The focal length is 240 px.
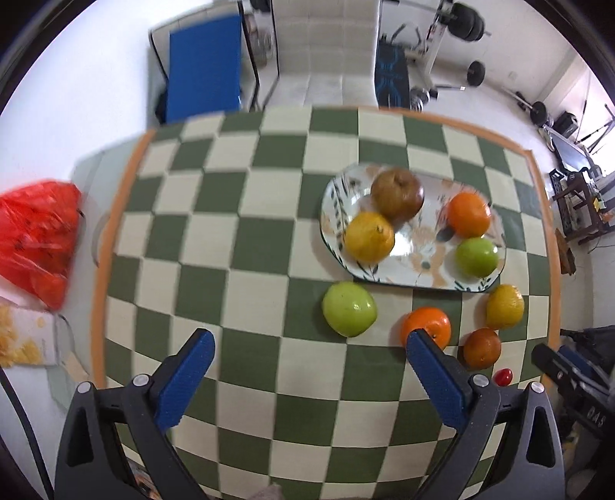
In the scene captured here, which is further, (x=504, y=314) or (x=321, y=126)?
(x=321, y=126)

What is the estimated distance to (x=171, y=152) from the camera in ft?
1.132

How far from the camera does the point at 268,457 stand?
0.788ft

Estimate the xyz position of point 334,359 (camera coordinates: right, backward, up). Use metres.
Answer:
(0.030, -0.267, -0.119)

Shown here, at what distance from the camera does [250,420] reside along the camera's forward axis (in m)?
0.254

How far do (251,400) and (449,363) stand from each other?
264mm

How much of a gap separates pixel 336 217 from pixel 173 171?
0.949 ft

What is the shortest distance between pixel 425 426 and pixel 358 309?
0.212m

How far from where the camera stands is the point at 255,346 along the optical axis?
27.5 centimetres

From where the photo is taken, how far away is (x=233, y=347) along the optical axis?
0.275 metres

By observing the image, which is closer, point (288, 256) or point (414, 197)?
point (414, 197)

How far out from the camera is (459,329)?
0.869ft

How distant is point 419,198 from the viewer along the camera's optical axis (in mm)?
240

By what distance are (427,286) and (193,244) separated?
313 mm

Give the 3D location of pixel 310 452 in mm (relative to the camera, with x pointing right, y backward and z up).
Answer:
(2, -240, -258)

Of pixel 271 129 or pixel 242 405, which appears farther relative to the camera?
pixel 271 129

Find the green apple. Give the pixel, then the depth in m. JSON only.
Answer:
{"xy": [349, 314], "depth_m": 0.235}

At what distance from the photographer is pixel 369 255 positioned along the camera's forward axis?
0.787ft
